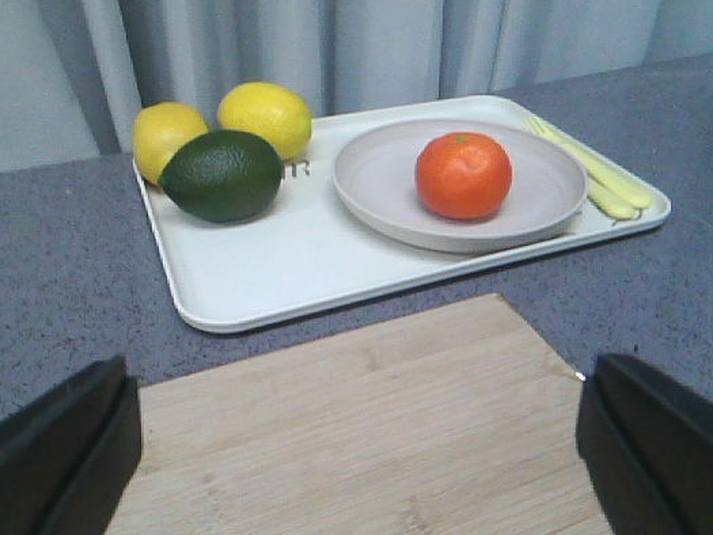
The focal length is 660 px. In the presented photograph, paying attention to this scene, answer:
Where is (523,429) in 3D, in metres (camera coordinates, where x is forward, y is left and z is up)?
(0.324, -0.080, -0.078)

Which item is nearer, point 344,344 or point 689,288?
point 344,344

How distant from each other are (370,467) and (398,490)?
0.67 inches

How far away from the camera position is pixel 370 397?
13.34 inches

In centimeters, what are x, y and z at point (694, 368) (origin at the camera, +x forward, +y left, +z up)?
(38.0, -19.1, -5.7)

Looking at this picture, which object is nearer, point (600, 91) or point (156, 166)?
point (156, 166)

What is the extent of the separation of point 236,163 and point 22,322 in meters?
0.168

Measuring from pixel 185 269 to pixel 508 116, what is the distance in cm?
38.0

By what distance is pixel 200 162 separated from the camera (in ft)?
1.508

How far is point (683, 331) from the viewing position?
40.6cm

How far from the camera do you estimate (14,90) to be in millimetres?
535

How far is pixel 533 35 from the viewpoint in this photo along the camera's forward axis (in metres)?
0.749

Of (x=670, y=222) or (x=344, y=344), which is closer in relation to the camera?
(x=344, y=344)

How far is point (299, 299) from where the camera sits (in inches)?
16.70

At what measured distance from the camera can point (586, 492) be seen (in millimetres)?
296

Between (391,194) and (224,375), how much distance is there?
9.61 inches

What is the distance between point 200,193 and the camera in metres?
0.461

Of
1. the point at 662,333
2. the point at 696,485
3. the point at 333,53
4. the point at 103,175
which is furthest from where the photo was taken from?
the point at 333,53

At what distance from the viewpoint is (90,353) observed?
1.263ft

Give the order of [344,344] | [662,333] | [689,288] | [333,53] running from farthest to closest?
1. [333,53]
2. [689,288]
3. [662,333]
4. [344,344]

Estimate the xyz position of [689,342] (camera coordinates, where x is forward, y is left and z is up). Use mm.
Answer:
(398, -197, -44)

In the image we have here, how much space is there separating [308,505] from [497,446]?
9.2 cm

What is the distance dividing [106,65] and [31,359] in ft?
0.946
